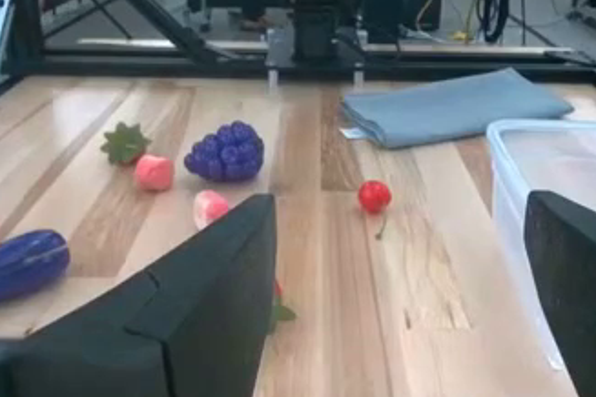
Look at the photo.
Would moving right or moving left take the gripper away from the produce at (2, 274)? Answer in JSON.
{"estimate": "right"}
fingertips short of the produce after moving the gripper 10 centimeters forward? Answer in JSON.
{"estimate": true}
